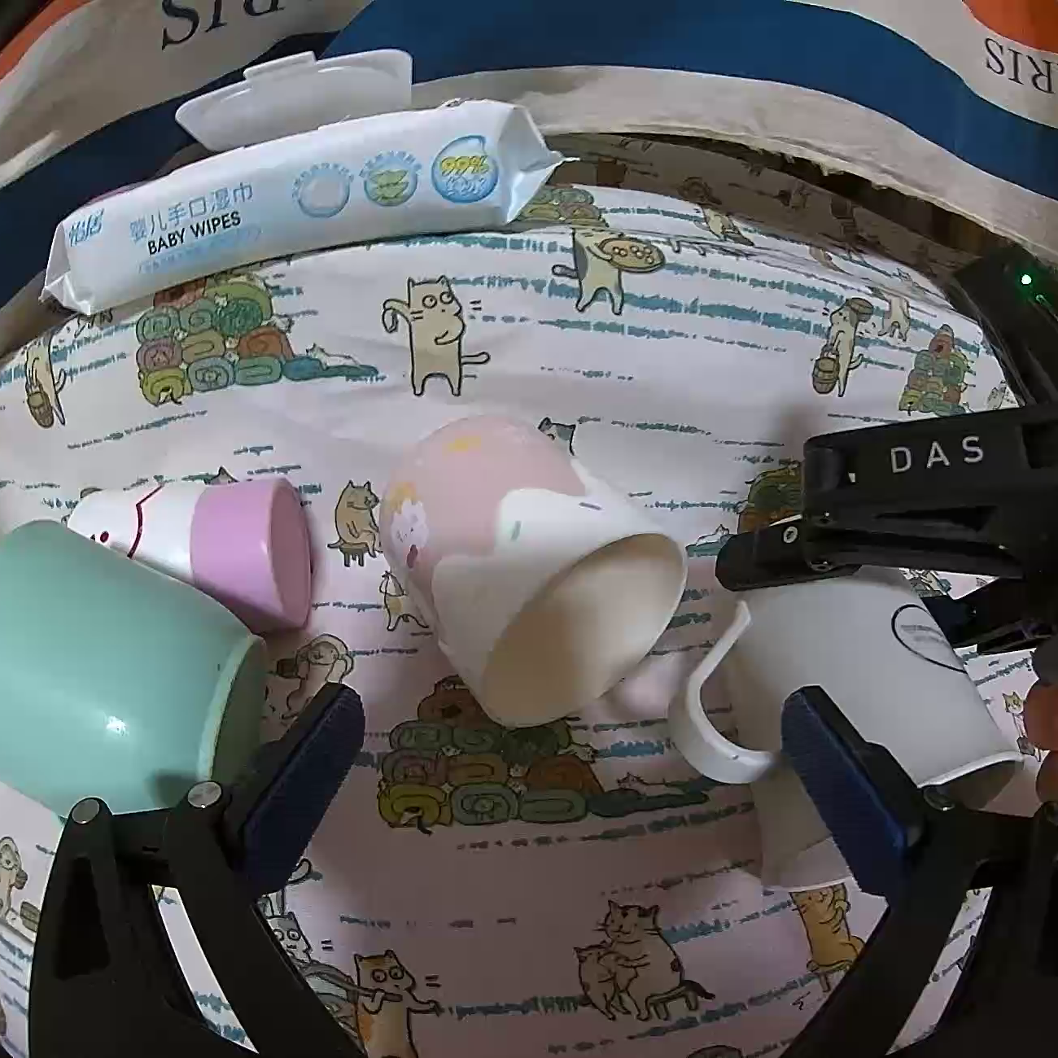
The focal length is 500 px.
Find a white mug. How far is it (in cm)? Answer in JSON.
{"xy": [863, 637], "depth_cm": 11.6}
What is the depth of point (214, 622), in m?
0.115
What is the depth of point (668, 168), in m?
0.278
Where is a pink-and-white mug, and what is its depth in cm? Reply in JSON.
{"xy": [542, 582], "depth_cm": 12.8}
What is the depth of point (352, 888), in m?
0.119
